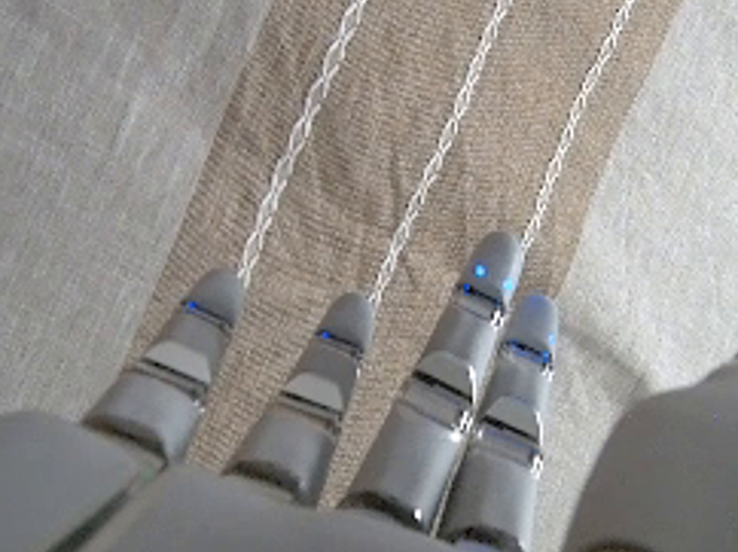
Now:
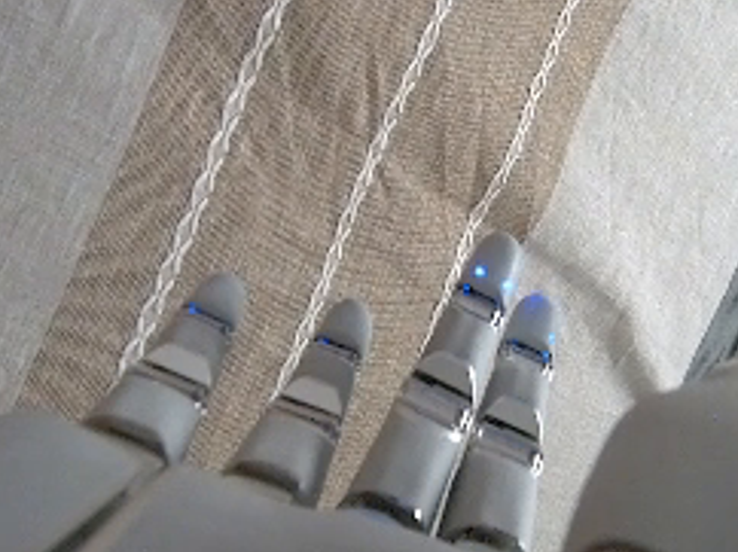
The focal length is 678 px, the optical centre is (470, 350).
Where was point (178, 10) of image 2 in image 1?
[216, 125]
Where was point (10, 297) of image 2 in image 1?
[66, 393]
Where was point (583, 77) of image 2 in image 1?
[599, 157]
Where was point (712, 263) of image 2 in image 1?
[731, 325]
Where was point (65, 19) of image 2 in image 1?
[116, 142]
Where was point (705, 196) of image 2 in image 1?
[723, 261]
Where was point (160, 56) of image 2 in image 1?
[200, 168]
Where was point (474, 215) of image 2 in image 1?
hidden
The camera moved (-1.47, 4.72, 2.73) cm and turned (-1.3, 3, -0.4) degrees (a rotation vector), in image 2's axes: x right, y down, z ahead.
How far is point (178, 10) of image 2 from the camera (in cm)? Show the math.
In image 1: (216, 125)
Lens distortion: small, but non-square pixels can throw off triangulation
Depth ≈ 46.1 cm
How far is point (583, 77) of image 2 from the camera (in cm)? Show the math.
In image 1: (599, 157)
Lens distortion: small, but non-square pixels can throw off triangulation
Depth ≈ 62.6 cm
